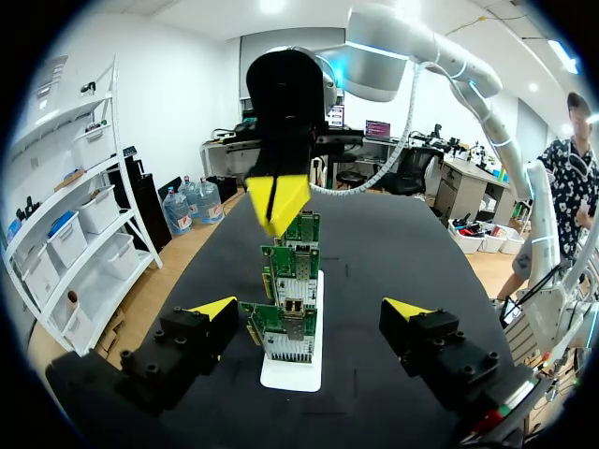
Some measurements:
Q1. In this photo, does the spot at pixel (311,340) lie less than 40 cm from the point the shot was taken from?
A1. Yes.

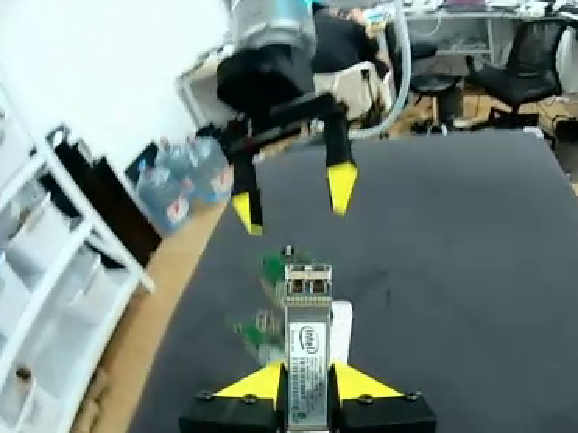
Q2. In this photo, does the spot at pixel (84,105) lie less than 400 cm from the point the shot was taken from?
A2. Yes.

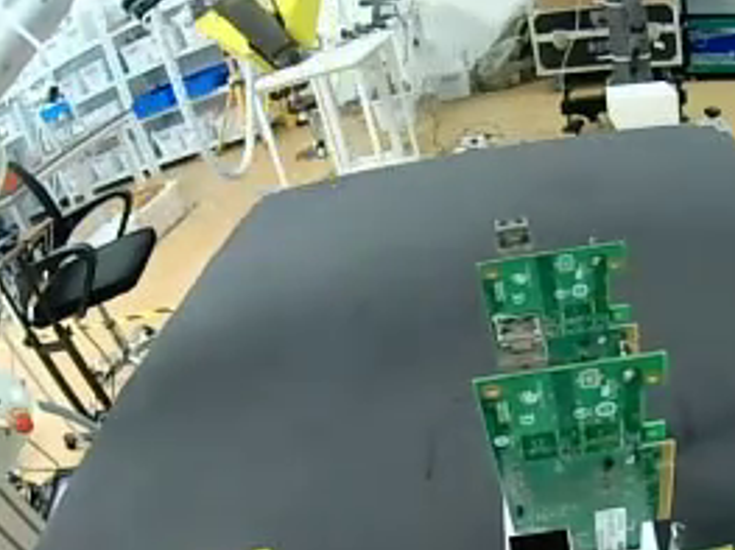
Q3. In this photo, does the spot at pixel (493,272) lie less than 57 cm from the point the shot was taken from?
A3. Yes.

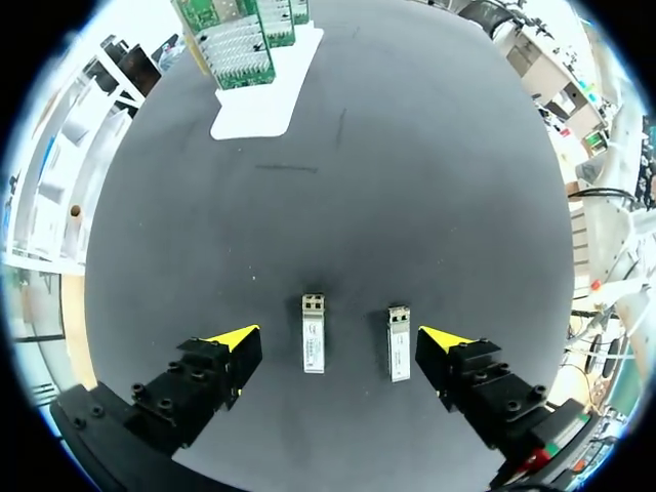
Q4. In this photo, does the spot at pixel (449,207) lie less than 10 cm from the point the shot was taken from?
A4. No.

